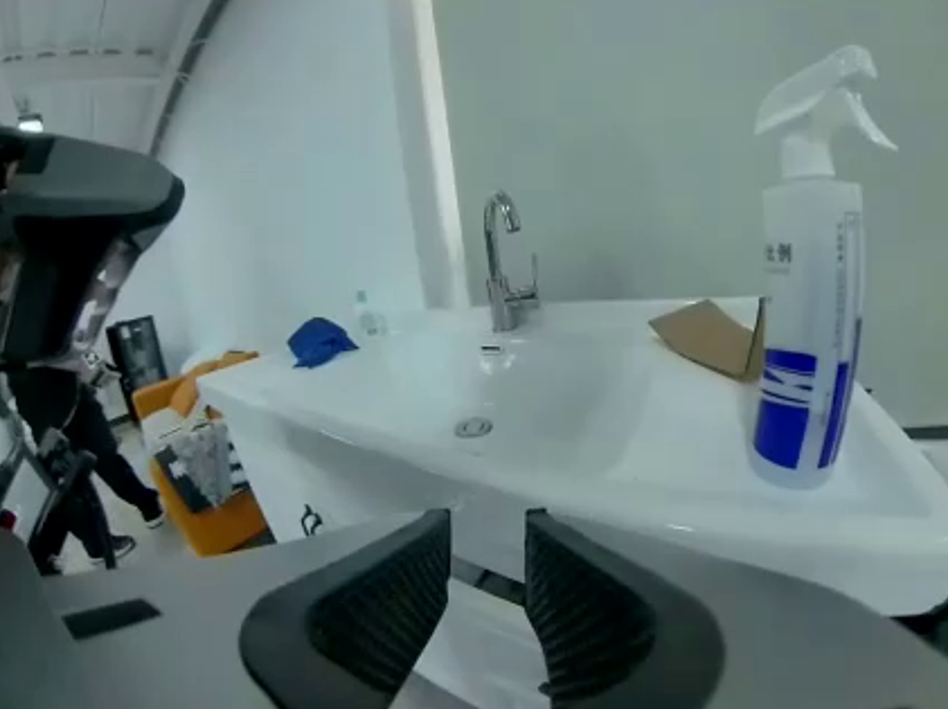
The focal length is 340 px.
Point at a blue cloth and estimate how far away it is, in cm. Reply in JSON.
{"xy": [316, 343], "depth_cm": 71.5}
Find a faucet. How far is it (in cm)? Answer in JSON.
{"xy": [507, 298], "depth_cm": 65.7}
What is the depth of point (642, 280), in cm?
73.6
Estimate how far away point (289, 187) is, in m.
1.096
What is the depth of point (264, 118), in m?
1.107
